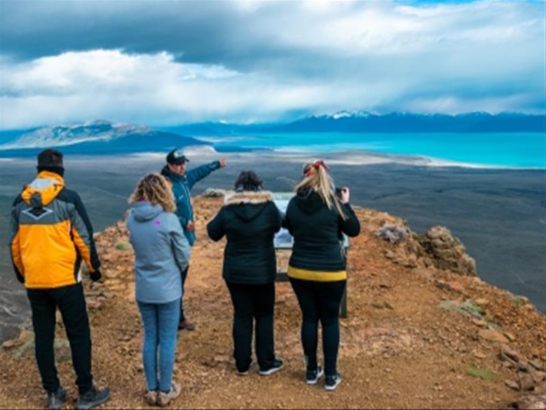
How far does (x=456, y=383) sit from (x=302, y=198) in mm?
2752

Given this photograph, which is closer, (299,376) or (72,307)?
(72,307)

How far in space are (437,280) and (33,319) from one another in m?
7.53

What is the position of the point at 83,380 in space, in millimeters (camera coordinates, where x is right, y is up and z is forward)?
(-1788, -1656, 5536)

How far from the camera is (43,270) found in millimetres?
5114

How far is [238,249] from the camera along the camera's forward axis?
19.3ft

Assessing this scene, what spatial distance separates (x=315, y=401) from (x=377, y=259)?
21.1 ft

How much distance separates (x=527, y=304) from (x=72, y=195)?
9.53 meters

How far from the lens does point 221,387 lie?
6.12 meters

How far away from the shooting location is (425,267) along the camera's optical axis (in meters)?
12.5

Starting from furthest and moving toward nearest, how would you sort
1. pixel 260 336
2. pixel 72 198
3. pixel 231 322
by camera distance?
pixel 231 322, pixel 260 336, pixel 72 198

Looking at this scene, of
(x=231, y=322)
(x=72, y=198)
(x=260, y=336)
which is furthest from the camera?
(x=231, y=322)

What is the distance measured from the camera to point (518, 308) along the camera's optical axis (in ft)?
35.0

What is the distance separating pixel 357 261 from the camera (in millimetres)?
11672

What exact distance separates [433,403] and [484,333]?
8.86 ft

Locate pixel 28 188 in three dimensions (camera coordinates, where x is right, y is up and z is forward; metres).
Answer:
(-2.15, 0.15, 5.16)

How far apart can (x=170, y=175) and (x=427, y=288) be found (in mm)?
5480

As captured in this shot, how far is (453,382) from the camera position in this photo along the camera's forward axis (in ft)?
21.2

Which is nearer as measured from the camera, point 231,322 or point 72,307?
point 72,307

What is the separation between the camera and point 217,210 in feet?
52.9

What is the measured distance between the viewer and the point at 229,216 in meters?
5.83

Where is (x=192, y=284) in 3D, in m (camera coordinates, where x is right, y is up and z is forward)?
(-1.47, -1.45, 10.70)

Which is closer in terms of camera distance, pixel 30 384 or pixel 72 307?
pixel 72 307
